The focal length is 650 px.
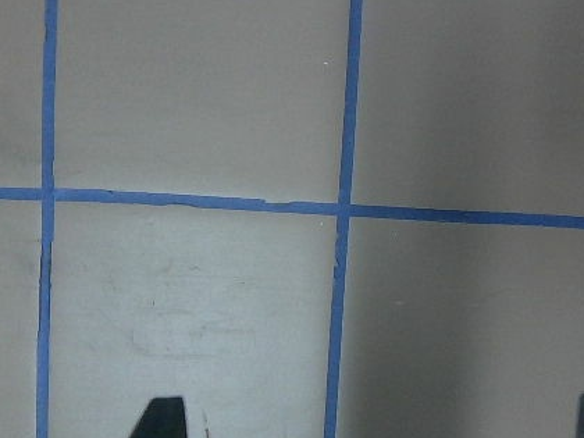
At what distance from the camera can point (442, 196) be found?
20.45 inches

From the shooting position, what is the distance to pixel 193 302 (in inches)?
21.03

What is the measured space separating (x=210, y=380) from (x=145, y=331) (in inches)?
2.62

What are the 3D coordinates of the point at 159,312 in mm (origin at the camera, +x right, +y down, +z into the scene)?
(-108, 76, 536)

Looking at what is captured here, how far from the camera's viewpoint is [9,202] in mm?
539

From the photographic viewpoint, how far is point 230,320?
0.533m

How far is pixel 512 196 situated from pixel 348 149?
13.8 cm

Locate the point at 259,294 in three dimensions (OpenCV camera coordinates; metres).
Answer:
(-0.026, 0.061, 0.531)

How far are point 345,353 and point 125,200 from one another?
0.711ft

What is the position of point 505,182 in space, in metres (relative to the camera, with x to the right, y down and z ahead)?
(0.172, -0.029, 0.516)

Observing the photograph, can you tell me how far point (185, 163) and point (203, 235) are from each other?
0.195ft

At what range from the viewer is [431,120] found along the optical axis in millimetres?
517

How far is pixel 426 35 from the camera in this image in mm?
515

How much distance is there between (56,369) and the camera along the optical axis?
0.543 m

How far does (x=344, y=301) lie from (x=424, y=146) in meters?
0.140

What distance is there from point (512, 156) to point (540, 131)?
0.030 meters

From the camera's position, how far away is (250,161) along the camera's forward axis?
1.728 ft

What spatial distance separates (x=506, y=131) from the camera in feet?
1.689
